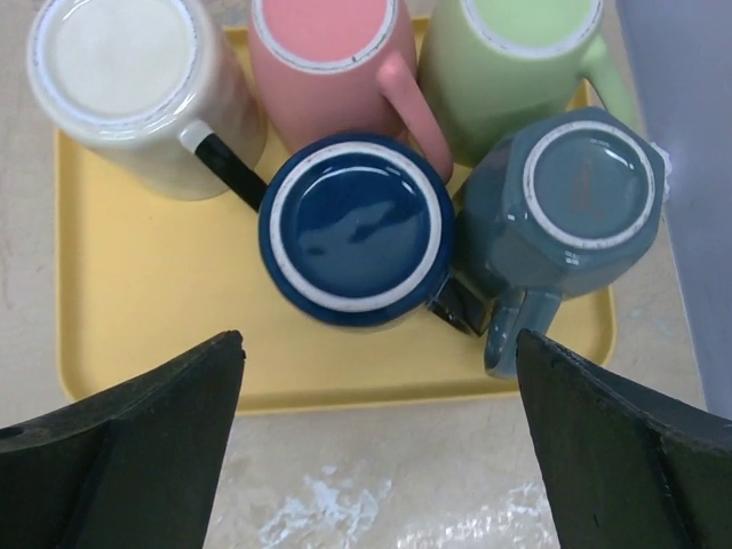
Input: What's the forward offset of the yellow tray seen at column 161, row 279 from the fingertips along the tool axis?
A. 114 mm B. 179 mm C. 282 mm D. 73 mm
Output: A
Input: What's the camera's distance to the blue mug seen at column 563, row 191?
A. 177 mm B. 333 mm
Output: A
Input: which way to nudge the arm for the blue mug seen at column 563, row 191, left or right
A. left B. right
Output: B
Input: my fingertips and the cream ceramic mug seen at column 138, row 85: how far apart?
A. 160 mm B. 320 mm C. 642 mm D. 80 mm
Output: A
